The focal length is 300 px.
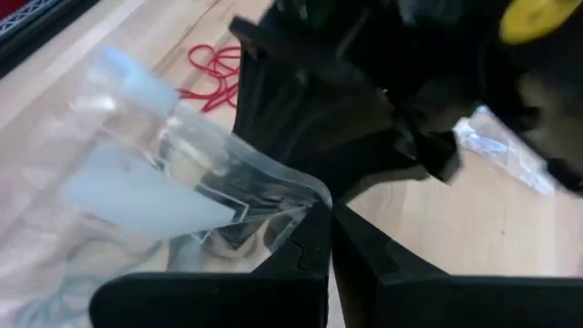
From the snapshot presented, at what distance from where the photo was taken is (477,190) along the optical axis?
279mm

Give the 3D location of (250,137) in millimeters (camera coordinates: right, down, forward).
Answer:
(-17, -11, 112)

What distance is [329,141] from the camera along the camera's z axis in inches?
4.11

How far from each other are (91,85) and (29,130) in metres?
0.076

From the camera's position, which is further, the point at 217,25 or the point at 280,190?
the point at 217,25

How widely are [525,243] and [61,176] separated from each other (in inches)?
16.68

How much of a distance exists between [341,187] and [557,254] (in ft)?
0.813

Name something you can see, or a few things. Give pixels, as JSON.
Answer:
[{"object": "clear plastic bag", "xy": [174, 183]}]

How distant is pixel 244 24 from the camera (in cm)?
9.4

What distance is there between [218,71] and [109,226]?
7.82 inches

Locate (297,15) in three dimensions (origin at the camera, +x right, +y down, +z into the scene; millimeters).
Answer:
(1, -43, 83)

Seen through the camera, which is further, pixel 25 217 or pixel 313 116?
pixel 25 217

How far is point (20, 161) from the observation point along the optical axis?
278 mm

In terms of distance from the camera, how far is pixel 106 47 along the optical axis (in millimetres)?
356

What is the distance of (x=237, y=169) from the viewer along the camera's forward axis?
117 mm

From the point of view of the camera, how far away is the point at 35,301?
22.1 cm

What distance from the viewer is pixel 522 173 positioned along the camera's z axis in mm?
290

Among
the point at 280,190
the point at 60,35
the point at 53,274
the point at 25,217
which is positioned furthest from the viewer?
the point at 60,35
